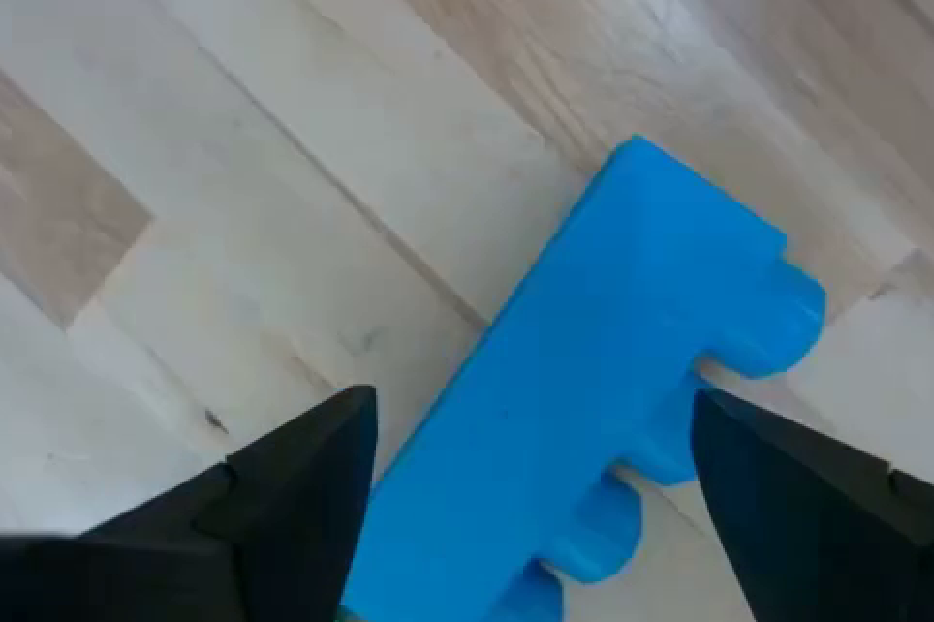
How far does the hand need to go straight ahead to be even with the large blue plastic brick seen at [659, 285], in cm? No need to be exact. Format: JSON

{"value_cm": 3}

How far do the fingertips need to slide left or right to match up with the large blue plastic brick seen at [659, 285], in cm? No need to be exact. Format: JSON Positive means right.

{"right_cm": 3}

